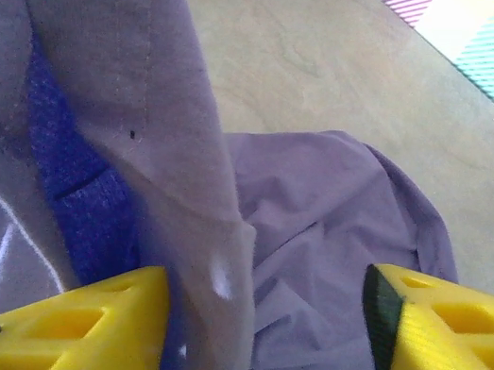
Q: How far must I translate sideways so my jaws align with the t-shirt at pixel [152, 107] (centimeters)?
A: 2.3 cm to the left to line up with the t-shirt at pixel [152, 107].
